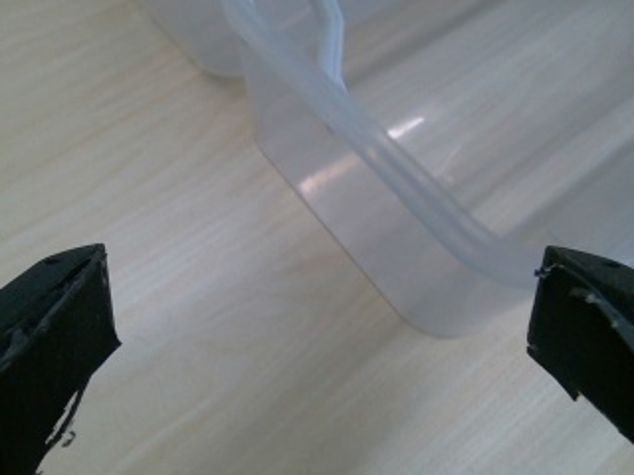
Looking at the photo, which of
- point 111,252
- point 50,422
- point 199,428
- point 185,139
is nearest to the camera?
point 50,422

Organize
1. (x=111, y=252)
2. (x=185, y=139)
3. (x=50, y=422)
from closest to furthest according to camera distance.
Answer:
(x=50, y=422), (x=111, y=252), (x=185, y=139)

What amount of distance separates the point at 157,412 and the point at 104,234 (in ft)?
0.332

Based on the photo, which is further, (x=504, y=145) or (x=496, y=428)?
(x=504, y=145)

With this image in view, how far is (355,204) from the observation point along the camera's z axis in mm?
237

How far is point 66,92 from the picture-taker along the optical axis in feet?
0.898

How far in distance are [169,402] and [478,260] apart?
0.496ft

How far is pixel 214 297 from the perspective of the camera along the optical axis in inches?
8.56

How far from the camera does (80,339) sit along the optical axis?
2.96 inches

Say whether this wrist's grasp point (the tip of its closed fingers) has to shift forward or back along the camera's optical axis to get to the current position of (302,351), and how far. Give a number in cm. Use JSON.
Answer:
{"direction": "forward", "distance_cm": 9.4}

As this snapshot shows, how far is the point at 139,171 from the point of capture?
249mm

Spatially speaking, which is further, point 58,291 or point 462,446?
point 462,446

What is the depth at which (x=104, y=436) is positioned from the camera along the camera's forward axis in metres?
0.188

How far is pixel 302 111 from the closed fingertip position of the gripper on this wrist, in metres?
0.114

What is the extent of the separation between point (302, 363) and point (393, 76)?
0.630 ft

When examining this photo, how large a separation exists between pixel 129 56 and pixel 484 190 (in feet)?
0.816

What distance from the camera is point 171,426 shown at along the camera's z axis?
19.2 centimetres

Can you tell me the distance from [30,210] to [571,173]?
1.021 feet

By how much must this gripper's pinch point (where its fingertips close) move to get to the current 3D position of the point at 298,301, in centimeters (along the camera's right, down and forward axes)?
(-1.0, 2.5, 10.4)

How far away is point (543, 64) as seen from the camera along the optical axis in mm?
293

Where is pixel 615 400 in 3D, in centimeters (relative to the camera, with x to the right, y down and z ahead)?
(4.8, 2.7, 7.4)

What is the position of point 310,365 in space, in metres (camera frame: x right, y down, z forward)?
(-0.004, 0.061, 0.206)

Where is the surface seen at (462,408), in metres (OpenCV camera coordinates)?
(0.065, 0.078, 0.200)

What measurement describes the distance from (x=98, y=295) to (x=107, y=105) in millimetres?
232

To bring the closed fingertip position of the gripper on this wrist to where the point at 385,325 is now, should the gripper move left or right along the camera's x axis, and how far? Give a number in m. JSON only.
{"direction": "right", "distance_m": 0.033}

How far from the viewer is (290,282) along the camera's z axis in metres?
0.222

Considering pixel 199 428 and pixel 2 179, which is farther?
pixel 2 179
